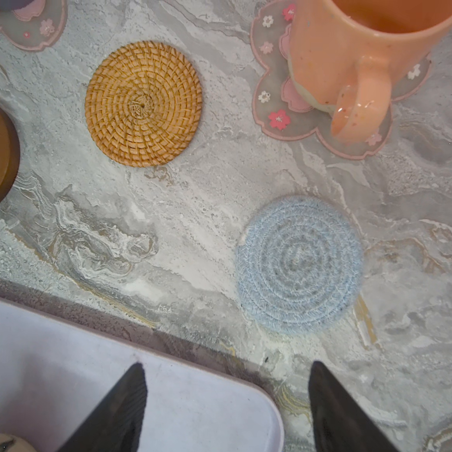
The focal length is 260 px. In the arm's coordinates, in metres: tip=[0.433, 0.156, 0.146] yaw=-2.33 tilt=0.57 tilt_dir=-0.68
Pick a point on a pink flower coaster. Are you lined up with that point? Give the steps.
Pink flower coaster: pixel (31, 24)
Spot straight below the gripper: (231, 309)
Offset right in the picture: about -0.194 m
Offset up in the picture: about 0.246 m
Picture right, in the arm's axes = (cos(yaw), sin(yaw)) = (cos(-2.33), sin(-2.33)) = (-0.688, -0.725)
Picture up, in the arm's axes = (-sin(yaw), cos(yaw)) = (0.725, -0.688)
Move = offset right * picture right + offset up * picture up = -0.194 * (-0.688, -0.725) + 0.246 * (0.725, -0.688) = (0.312, -0.029) m
Target = tip + move = (0.433, 0.156) + (0.312, -0.029) = (0.745, 0.127) m
Length of the move = sqrt(0.312^2 + (-0.029)^2) = 0.313 m
Lined up (within 0.02 m)? 0.313 >= 0.02, so no
